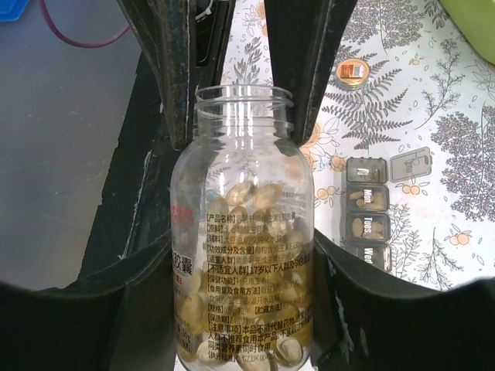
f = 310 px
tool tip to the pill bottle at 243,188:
0.061 metres
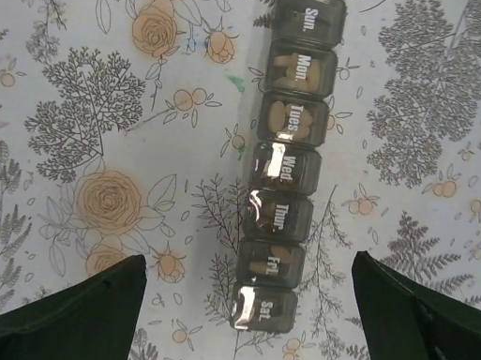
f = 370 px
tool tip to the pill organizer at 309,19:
0.144 metres
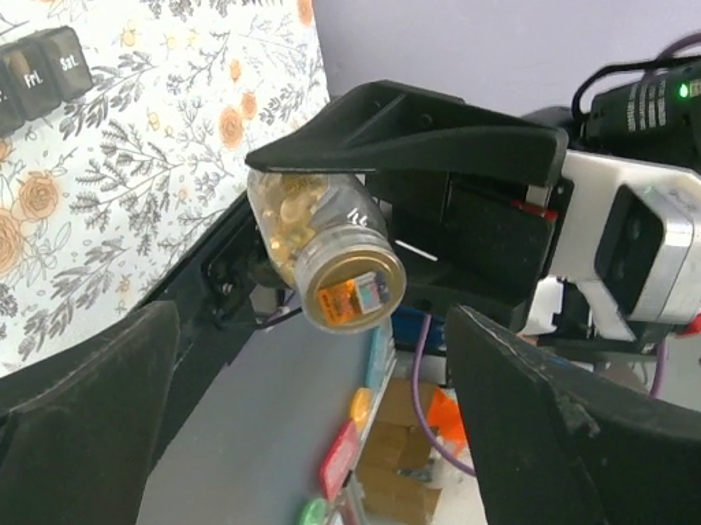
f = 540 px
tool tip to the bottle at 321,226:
0.061 metres
